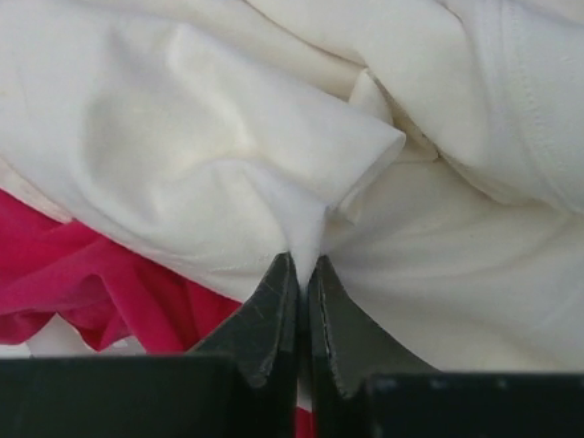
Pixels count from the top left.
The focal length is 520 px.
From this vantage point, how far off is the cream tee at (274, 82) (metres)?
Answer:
0.146
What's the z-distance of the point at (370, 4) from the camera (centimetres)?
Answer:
15.5
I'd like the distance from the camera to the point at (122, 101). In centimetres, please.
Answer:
15.4
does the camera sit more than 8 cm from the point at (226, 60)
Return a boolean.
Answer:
true
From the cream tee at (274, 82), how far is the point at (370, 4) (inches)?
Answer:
1.6
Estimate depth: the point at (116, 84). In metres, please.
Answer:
0.154
